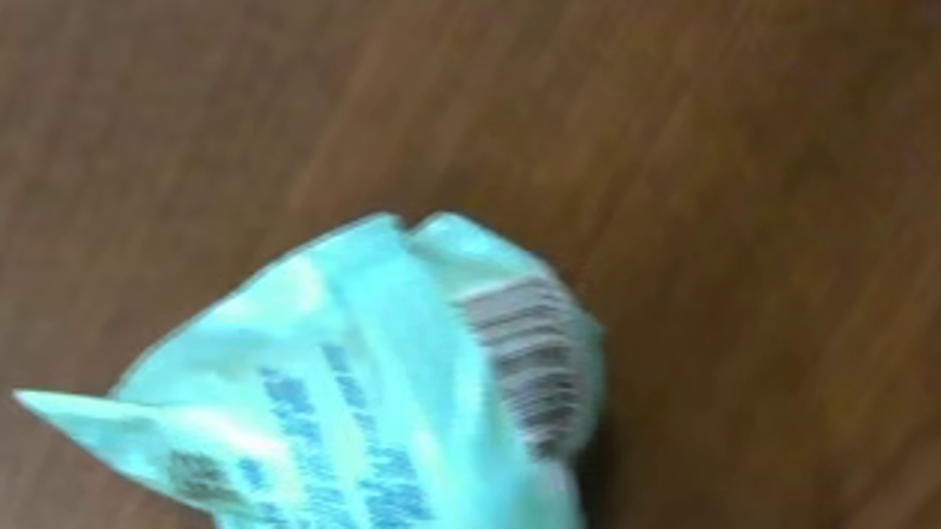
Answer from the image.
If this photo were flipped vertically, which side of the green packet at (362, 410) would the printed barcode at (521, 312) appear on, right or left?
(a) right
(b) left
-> a
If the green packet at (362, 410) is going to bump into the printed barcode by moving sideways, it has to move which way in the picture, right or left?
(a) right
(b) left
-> a
